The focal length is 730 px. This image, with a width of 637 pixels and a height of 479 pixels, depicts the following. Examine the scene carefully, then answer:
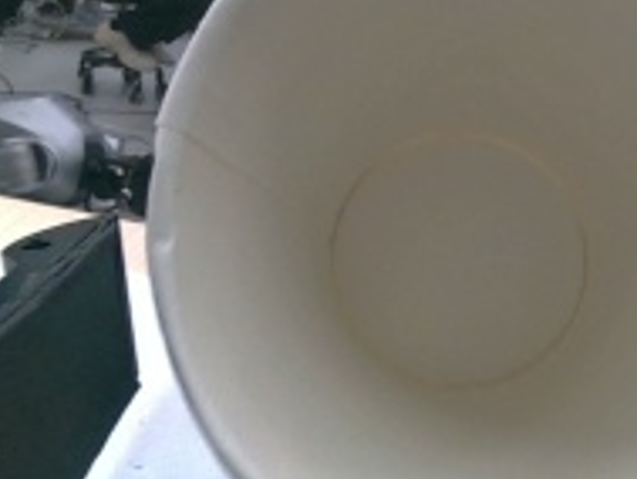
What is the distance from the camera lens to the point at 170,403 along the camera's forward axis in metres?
0.38

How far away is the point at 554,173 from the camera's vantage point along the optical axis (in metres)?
0.11

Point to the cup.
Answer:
(476, 244)

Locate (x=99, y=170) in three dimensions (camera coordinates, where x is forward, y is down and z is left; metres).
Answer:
(1.957, -0.179, 0.563)

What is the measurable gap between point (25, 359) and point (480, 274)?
71 millimetres

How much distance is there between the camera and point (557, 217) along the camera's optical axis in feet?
0.36

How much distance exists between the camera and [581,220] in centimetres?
10.7

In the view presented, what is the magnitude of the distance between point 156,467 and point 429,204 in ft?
0.84

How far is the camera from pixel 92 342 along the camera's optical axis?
0.09m

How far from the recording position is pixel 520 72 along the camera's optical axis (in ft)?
0.34

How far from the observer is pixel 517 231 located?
115mm

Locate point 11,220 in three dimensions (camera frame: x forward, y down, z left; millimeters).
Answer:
(543, -13, 218)

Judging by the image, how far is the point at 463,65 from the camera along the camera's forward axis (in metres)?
0.10
